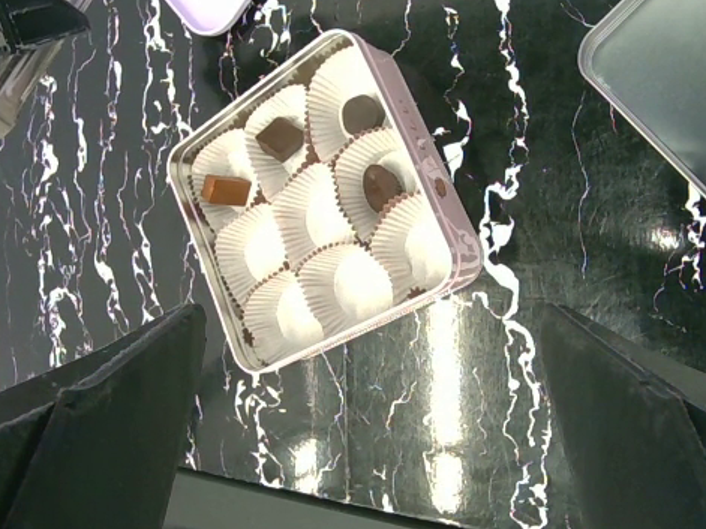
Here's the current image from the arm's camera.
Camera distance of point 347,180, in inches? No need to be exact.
16 inches
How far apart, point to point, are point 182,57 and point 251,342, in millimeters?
260 millimeters
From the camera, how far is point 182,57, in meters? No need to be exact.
0.51 meters
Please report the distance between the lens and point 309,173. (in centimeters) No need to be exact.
41 centimeters
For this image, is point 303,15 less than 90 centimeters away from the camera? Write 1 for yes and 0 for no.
1
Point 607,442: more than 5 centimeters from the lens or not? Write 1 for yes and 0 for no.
1
